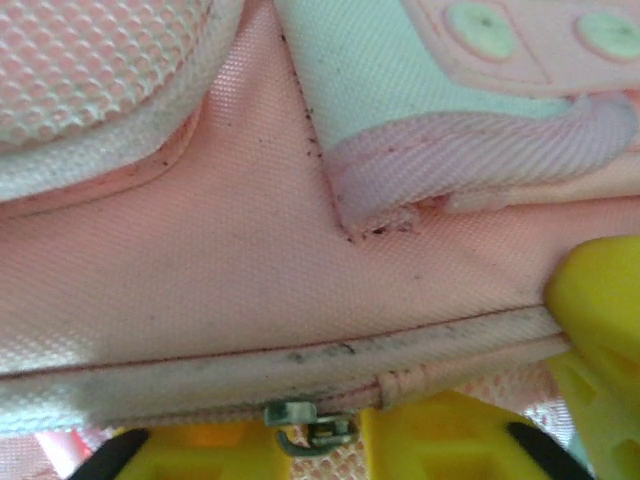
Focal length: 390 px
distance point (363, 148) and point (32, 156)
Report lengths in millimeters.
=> 55 mm.
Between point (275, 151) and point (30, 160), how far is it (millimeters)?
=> 42 mm.
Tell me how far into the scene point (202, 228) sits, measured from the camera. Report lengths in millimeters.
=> 73 mm.
